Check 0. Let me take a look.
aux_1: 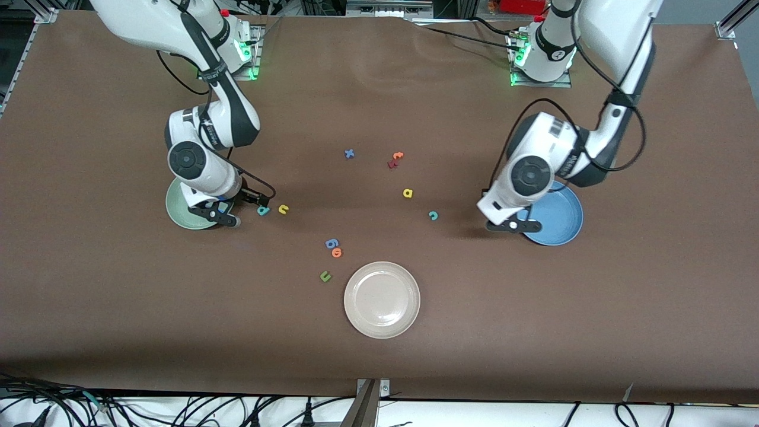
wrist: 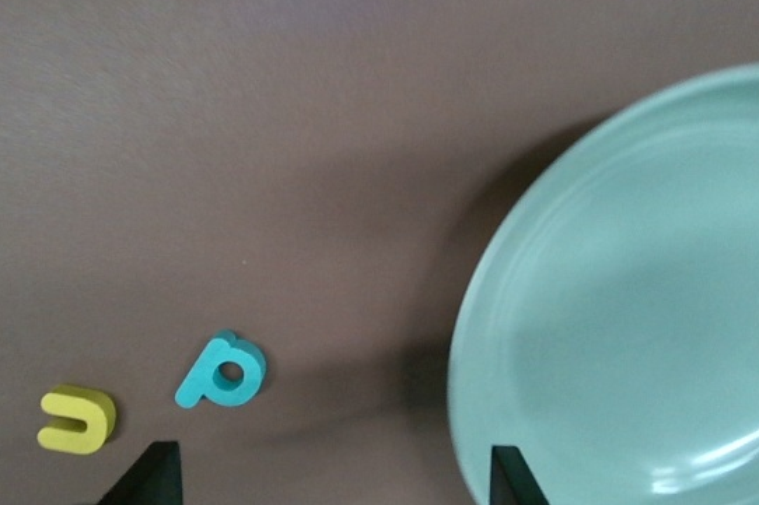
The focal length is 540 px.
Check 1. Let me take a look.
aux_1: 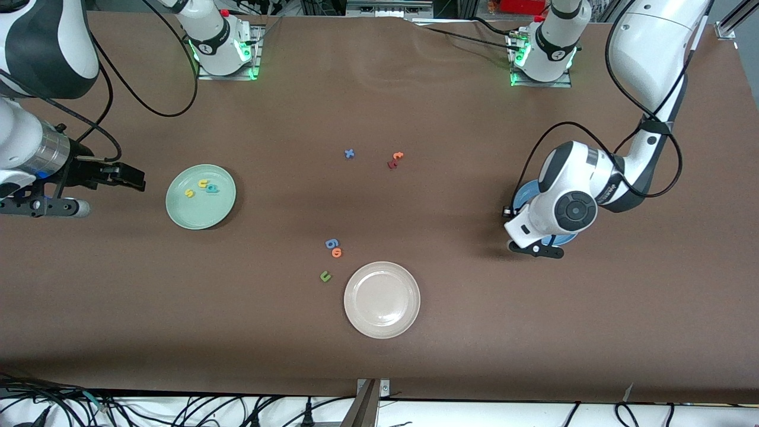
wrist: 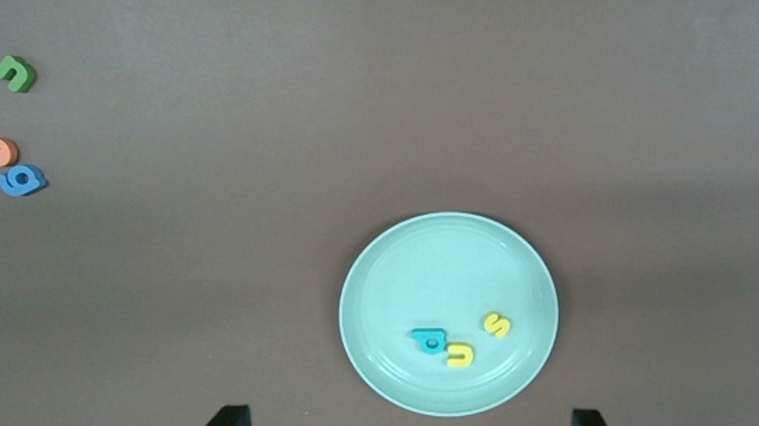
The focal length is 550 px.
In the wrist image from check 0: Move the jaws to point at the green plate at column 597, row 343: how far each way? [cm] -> 9.4 cm to the right, 2.4 cm up.
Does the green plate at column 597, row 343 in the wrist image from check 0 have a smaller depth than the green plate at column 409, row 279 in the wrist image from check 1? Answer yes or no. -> Yes.
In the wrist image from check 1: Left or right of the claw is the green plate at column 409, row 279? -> Left.
